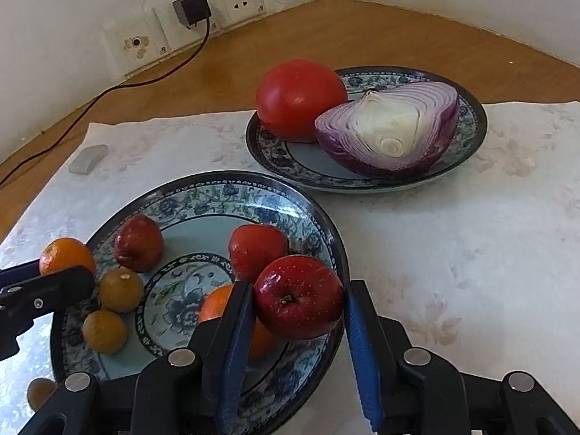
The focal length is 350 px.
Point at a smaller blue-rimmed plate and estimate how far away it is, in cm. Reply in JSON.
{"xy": [305, 166], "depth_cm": 23.2}
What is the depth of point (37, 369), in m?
0.158
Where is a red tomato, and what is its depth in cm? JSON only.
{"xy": [295, 91], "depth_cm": 22.6}
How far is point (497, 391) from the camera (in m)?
0.066
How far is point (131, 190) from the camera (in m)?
0.266
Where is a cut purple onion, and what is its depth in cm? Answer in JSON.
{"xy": [394, 132], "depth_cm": 16.8}
